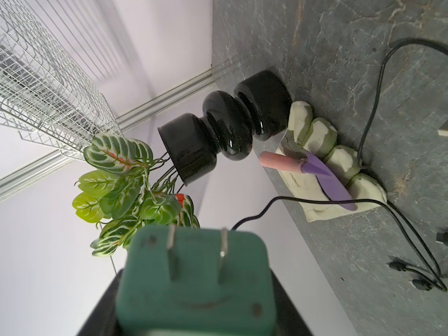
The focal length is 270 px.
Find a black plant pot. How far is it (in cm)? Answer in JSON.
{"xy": [243, 116], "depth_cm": 37.2}
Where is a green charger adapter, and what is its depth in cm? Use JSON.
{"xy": [195, 305], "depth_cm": 6.5}
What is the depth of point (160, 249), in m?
0.072
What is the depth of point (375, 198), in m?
0.275
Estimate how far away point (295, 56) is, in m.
0.313
